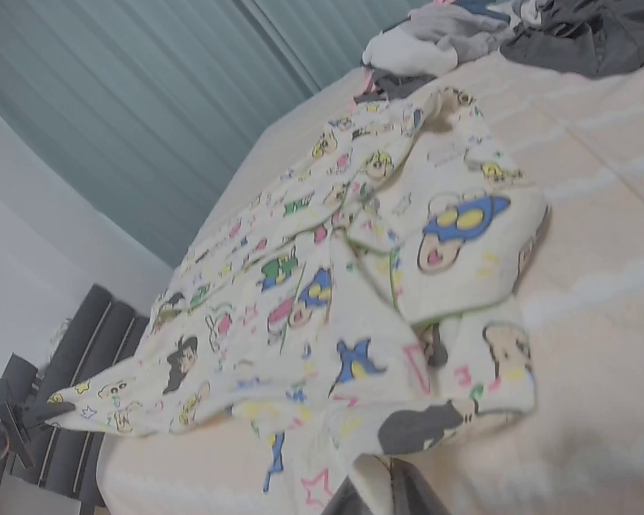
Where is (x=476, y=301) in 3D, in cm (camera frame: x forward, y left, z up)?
(11.6, -6.8, -1.8)

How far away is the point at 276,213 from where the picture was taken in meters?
0.40

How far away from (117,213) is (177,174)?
57.1 centimetres

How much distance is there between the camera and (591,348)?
0.287 ft

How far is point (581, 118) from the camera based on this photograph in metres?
0.18

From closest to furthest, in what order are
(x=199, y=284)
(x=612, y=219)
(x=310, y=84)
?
(x=612, y=219) < (x=199, y=284) < (x=310, y=84)

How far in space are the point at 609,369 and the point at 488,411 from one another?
0.191 ft

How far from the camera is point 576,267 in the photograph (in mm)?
114

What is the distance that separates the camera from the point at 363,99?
53.8cm

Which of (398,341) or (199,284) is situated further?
(199,284)

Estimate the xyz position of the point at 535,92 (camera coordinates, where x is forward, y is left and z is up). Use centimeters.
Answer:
(25.1, -22.0, 19.2)

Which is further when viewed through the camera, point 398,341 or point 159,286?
point 159,286

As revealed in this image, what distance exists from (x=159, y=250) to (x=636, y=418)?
8.367 ft

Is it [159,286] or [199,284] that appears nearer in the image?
[199,284]

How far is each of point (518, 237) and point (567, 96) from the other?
0.24m

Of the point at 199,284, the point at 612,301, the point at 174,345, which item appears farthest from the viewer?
the point at 199,284

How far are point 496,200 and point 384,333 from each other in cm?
8.5

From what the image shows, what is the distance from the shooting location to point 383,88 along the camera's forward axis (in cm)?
49.5

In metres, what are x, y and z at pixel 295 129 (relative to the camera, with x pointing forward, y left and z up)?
(0.874, 0.087, 0.384)

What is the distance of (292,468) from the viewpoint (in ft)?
0.44

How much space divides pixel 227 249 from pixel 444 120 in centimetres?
34.6

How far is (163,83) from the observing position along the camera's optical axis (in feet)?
4.79

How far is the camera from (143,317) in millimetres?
1881
